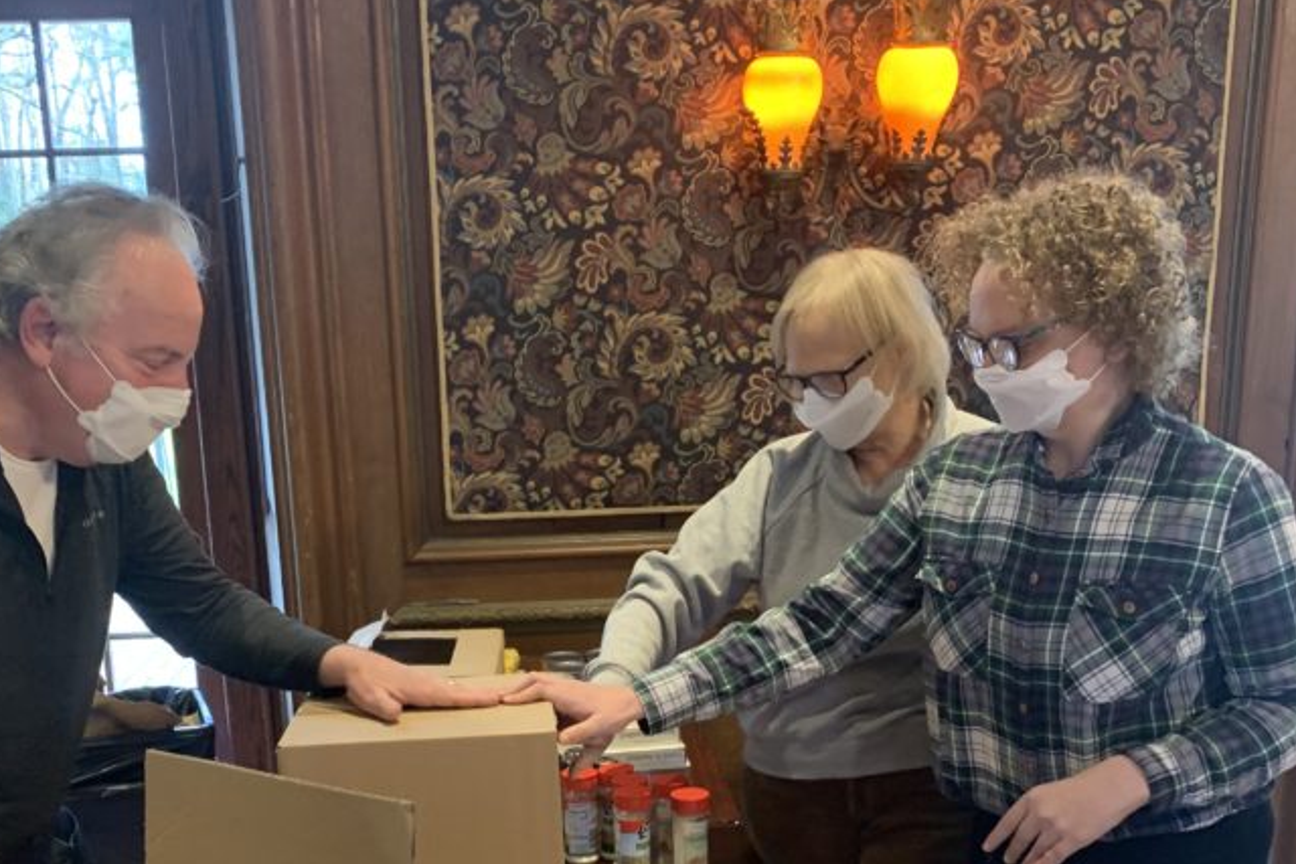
Measure the straight-line distance from the spot at (829,292) to the white face mask @ (126,417). (in feet)
Answer:
~2.7 ft.
Measure the straight-line distance from the spot at (19,268) to the spot at (67,310). (in feet)
Answer:
~0.2 ft.
Depth to the white face mask @ (126,417), please. (in feet)
Answer:
~7.8 ft.
Estimate the camera's range to the spot at (19,268). (in feet)
Answer:
~7.7 ft.
Give me the range from the camera to the spot at (67,310). (in feet)
Answer:
~7.7 ft.
How far from the camera would you say the spot at (829,292) is? (in feet)
Answer:
~8.8 ft.
